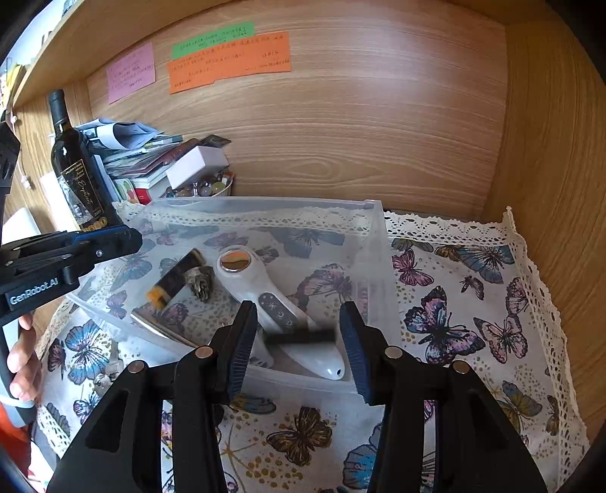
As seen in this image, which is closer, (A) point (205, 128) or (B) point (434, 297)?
(B) point (434, 297)

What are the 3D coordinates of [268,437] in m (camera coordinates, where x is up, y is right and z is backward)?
(-0.124, -0.019, -0.119)

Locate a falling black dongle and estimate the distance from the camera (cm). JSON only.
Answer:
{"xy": [299, 337], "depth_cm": 16.0}

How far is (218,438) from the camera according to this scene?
0.383 ft

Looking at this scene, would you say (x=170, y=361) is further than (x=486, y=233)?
No

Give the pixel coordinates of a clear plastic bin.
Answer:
(374,242)

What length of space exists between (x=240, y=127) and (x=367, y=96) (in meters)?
0.190

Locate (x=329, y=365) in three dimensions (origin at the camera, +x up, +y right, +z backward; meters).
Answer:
(-0.078, 0.022, -0.146)

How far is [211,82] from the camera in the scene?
26.6 centimetres

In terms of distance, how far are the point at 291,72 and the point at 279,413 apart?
367 mm

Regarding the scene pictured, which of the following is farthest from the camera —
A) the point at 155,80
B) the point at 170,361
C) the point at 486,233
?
the point at 155,80

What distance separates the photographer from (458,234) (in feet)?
0.813

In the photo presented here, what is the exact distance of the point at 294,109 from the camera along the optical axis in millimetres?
282

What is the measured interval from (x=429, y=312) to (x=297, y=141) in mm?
277

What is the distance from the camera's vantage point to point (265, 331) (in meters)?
0.168

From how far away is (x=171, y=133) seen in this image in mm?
332

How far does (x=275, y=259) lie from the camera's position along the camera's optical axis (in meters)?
0.254

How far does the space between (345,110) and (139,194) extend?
0.320 metres

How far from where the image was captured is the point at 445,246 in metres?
0.248
